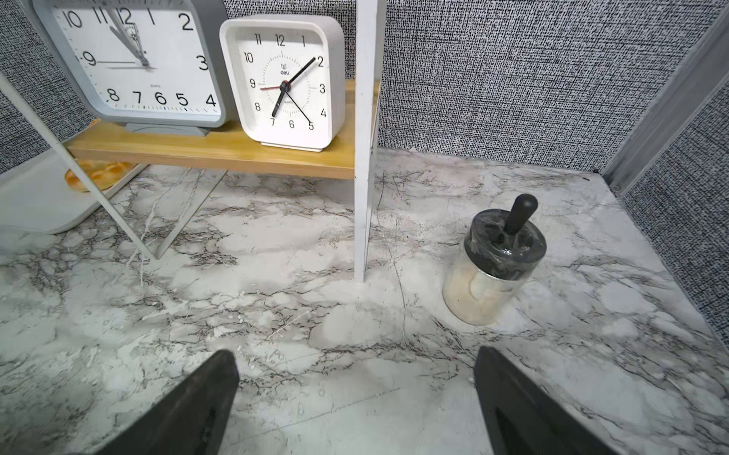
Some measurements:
Could you tell me how far apart point (391, 84) and point (361, 209) really are in inches?
Answer:
14.5
Could you tell me how far apart point (456, 199) and point (159, 124) really are in inches?
Answer:
16.1
Could you tell me how far apart point (483, 88) and point (655, 102) really are in inches?
Answer:
10.6
Give me the depth of point (456, 199). (in inches)
Answer:
17.1
depth of point (589, 418)
(in inches)
Answer:
9.1
